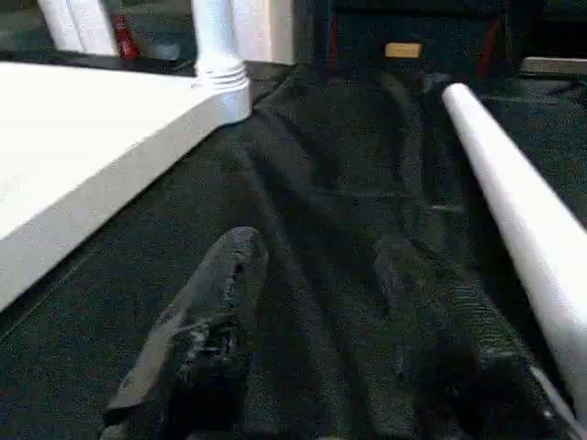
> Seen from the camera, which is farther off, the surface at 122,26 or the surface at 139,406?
The surface at 122,26.
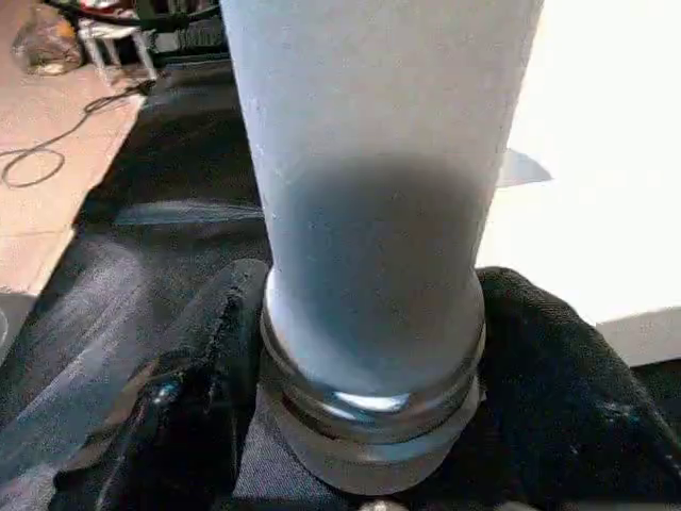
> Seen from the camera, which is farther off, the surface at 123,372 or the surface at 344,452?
The surface at 123,372.
